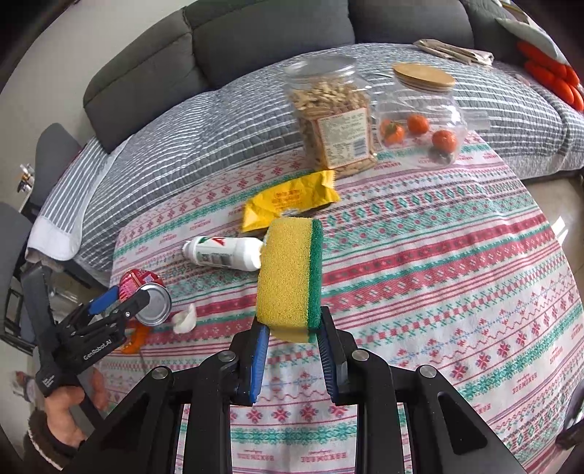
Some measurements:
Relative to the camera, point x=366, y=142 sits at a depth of 0.24 metres.
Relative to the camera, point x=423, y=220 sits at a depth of 0.22 metres.
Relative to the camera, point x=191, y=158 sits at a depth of 0.36 metres.
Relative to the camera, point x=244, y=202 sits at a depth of 0.31 metres.
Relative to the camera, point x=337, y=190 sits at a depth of 0.27 metres.
